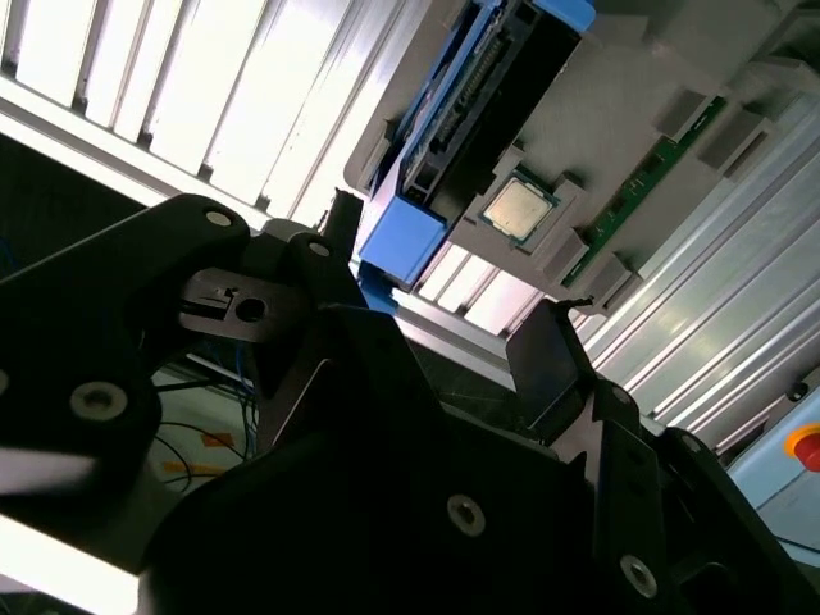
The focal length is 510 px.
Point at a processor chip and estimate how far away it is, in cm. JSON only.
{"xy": [519, 208], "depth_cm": 31.1}
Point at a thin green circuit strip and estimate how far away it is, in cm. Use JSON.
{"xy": [668, 153], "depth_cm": 28.6}
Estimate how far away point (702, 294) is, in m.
0.363
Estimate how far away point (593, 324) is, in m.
0.378
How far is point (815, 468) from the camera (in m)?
0.374
